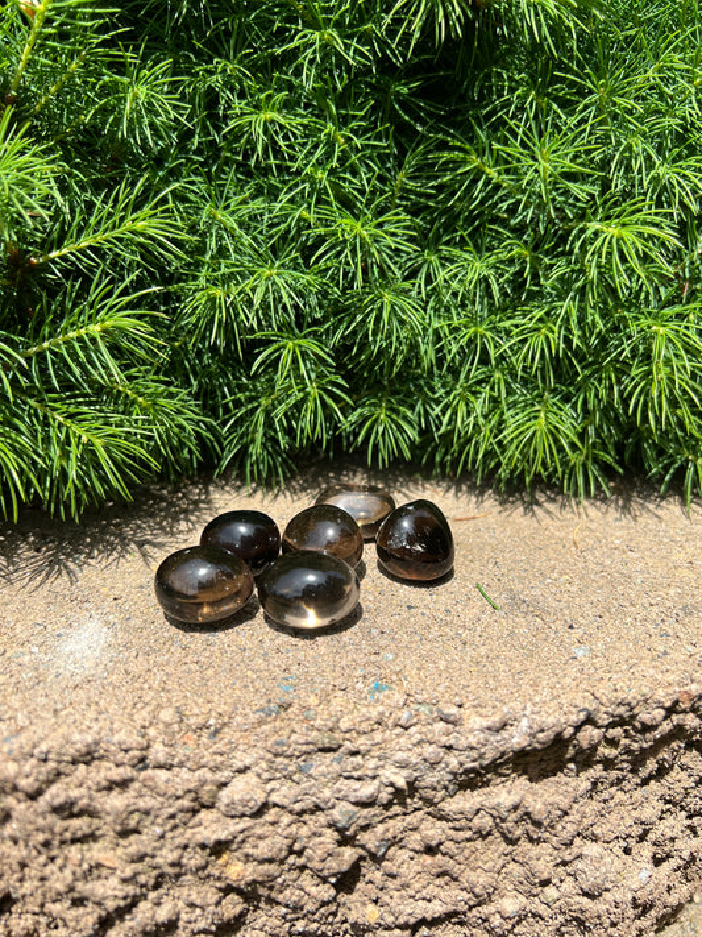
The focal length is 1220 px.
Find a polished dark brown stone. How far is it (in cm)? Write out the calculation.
Location: (308, 591)
Edges: (258, 592), (358, 588)
Size in the image = sqrt((358 - 258)^2 + (592 - 588)^2) = 100 px
Real size ≈ 2.5 cm
Distance from the camera = focal length * real size / size in the image = 1220 * 2.5 / 100 = 30.5 cm
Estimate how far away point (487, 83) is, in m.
0.347
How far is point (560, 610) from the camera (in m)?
0.324
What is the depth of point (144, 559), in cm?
34.4
